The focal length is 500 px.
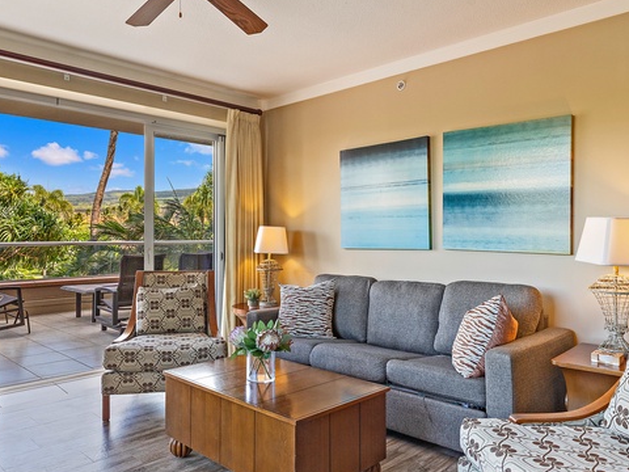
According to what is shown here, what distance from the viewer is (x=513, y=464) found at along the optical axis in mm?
1737

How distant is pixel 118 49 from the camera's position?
3.94 m

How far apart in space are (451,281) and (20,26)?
12.1 ft

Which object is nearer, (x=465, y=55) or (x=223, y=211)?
(x=465, y=55)

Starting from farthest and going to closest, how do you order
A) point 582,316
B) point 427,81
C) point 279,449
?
point 427,81 > point 582,316 > point 279,449

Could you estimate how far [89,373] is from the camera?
4.39m

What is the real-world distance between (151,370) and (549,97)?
326 centimetres

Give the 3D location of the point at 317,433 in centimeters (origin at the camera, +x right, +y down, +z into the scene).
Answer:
(1, 88, 226)

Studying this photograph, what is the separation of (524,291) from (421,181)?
124 centimetres

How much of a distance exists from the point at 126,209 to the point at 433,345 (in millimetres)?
3301

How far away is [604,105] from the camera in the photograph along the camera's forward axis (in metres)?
3.22

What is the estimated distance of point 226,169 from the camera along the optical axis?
523 cm

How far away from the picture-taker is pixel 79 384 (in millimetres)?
4129

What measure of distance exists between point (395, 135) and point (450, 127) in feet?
1.75

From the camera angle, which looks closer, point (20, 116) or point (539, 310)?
point (539, 310)

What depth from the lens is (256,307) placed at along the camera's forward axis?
4730 mm

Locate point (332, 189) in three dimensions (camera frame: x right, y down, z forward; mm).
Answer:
(166, -449, 4856)

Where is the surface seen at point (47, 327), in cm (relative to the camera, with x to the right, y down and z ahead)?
(-257, 88, 478)

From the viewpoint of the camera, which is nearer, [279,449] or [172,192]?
[279,449]

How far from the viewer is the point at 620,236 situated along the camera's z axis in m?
2.79

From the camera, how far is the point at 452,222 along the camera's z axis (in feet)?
12.8

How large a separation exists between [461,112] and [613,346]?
1.97m

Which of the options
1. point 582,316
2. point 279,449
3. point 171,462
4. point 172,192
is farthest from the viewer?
point 172,192
